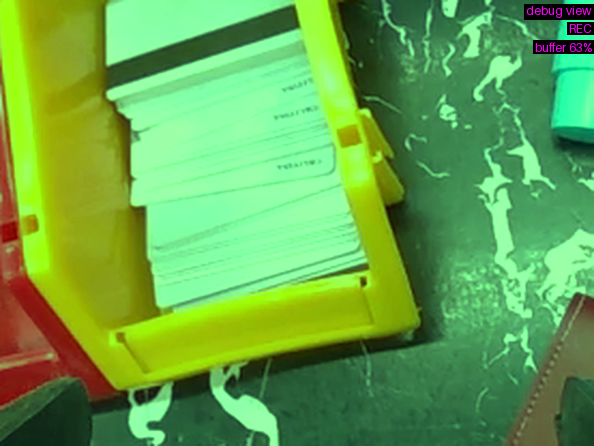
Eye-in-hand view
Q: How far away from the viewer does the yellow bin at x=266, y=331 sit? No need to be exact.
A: 0.30 metres
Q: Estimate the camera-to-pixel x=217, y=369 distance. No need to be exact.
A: 0.34 metres
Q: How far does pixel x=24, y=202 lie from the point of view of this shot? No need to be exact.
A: 0.29 metres
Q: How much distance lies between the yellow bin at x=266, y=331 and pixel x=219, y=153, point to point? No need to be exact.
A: 0.08 metres
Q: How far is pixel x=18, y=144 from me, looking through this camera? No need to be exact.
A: 0.30 metres
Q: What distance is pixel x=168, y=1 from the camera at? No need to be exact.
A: 0.35 metres
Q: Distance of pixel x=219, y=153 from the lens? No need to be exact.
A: 0.34 metres
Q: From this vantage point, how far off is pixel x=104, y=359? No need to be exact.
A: 0.31 metres
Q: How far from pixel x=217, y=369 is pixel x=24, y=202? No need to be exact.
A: 0.10 metres
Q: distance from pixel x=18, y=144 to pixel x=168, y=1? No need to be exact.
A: 0.09 metres
